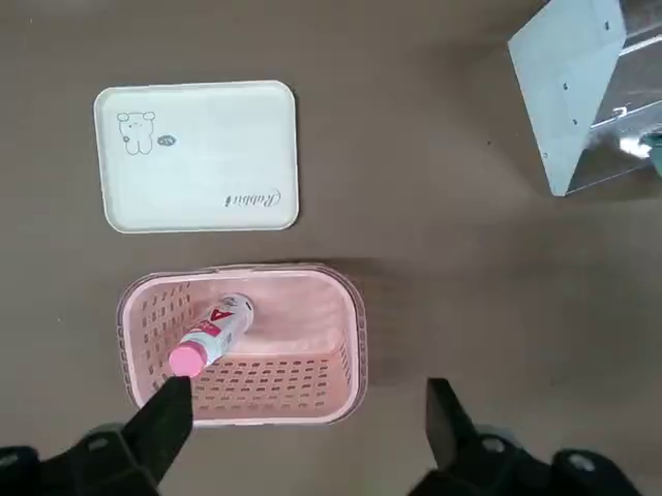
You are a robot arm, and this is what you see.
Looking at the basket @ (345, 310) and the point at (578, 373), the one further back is the point at (578, 373).
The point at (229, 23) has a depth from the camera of 59.0 cm.
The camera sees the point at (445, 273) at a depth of 63.2 cm.
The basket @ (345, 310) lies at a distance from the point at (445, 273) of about 22.5 cm.
